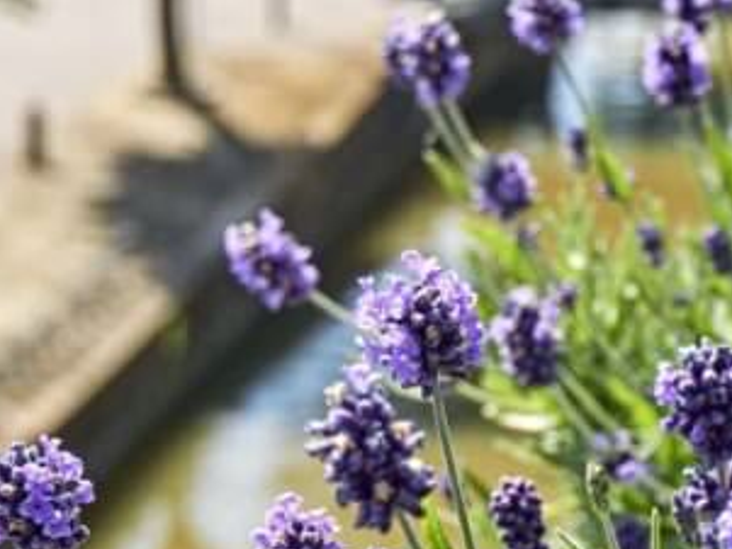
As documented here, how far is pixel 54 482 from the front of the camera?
23.9ft

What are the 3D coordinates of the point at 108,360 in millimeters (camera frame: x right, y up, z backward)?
(-2011, -674, -24996)

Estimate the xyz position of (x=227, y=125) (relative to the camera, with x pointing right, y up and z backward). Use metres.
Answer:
(-1.35, 1.46, -31.21)

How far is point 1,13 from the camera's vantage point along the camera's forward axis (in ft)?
116

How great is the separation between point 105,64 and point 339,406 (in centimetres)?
2724

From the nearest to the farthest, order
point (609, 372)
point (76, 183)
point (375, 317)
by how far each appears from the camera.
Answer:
point (375, 317)
point (609, 372)
point (76, 183)

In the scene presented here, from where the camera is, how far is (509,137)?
3651cm

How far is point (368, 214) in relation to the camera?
32.3 metres

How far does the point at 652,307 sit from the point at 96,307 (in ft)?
45.4

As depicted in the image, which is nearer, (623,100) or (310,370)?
(310,370)

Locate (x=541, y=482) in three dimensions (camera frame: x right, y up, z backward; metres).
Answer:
(0.88, -1.05, -16.03)

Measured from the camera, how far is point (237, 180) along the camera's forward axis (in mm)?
29655

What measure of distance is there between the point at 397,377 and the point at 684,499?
3.16 ft

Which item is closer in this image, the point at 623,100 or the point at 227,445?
the point at 227,445

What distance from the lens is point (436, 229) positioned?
32373mm

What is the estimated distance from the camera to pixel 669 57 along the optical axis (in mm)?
11900

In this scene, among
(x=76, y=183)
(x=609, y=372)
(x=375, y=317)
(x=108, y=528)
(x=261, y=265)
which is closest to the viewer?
(x=375, y=317)

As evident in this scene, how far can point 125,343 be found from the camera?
83.6 ft

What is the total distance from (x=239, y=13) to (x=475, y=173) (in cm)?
2383

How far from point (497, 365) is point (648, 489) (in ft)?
4.11

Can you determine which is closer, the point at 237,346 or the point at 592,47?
the point at 237,346

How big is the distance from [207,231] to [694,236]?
46.9 ft

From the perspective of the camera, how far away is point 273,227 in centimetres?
1036
